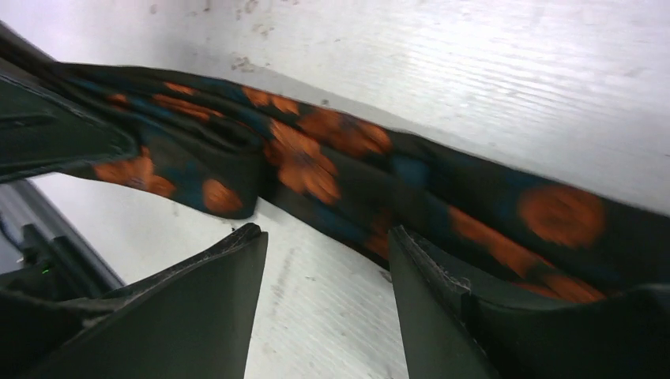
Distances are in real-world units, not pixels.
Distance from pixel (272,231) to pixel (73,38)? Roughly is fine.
~291 mm.
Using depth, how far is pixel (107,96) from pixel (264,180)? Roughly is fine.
~83 mm.
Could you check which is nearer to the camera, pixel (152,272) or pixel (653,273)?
Pixel (653,273).
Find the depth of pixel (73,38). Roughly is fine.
~319 mm.
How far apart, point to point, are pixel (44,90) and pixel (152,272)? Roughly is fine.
~186 mm.
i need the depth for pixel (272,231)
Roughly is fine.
~205 mm.
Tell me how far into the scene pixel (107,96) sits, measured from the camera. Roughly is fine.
~160 mm.
